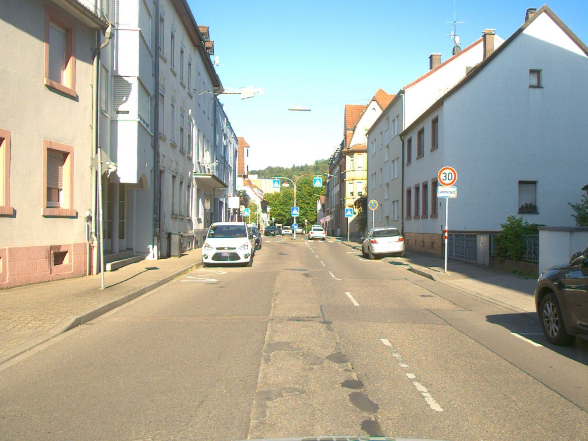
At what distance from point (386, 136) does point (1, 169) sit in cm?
3485

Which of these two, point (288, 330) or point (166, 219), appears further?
point (166, 219)

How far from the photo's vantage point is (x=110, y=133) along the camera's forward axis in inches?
742

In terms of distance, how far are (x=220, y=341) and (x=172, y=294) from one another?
565 centimetres

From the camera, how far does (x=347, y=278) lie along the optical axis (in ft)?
56.8

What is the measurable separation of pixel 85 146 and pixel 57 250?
303cm

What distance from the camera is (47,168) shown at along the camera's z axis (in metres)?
14.7

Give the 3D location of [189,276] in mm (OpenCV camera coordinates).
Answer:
(-3160, 1605, 18144)

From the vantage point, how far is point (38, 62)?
46.2 feet

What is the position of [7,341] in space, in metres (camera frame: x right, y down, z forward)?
(-3.65, 1.47, 7.72)

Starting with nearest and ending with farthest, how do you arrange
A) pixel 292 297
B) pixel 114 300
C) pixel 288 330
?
pixel 288 330 → pixel 114 300 → pixel 292 297

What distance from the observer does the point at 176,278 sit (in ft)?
57.7

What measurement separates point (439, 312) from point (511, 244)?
8583 millimetres

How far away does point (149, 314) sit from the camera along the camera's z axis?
1034cm

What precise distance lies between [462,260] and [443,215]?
3.11m

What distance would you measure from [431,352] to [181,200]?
2517 centimetres

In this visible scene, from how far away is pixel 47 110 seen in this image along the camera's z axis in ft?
47.6

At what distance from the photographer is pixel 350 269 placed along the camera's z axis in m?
20.7

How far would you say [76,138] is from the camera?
1585 cm

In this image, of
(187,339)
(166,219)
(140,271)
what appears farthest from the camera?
(166,219)

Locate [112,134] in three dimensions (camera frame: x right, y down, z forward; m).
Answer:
(-5.74, -2.60, 19.01)

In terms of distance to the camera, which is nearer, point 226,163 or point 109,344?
point 109,344

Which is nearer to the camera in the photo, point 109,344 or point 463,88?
point 109,344
